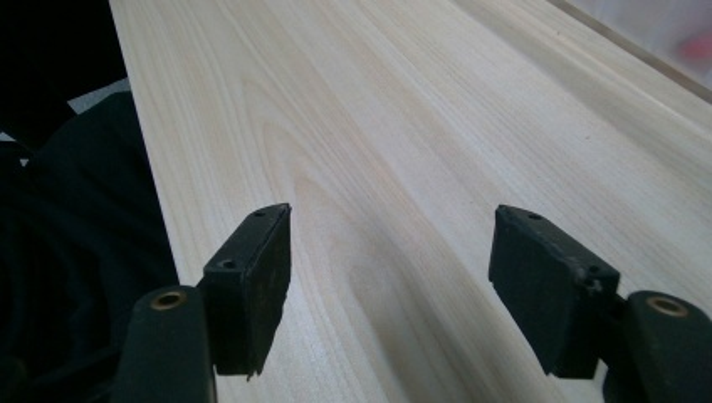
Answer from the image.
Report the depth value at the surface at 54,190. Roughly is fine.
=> It's about 0.29 m away.
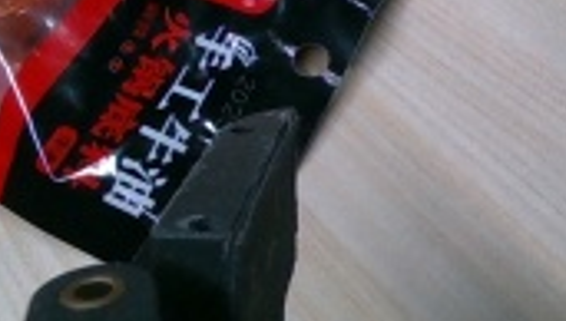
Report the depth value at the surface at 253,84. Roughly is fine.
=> It's about 0.16 m away.
